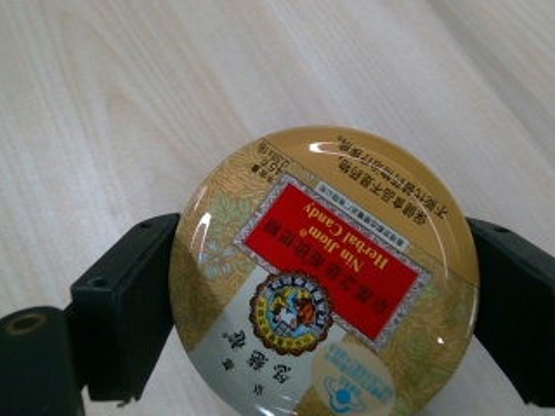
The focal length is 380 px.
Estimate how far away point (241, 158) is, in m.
0.077
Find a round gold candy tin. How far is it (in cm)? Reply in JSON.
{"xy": [323, 267], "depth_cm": 7.2}
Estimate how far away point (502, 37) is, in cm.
14.1
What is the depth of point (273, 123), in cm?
13.6
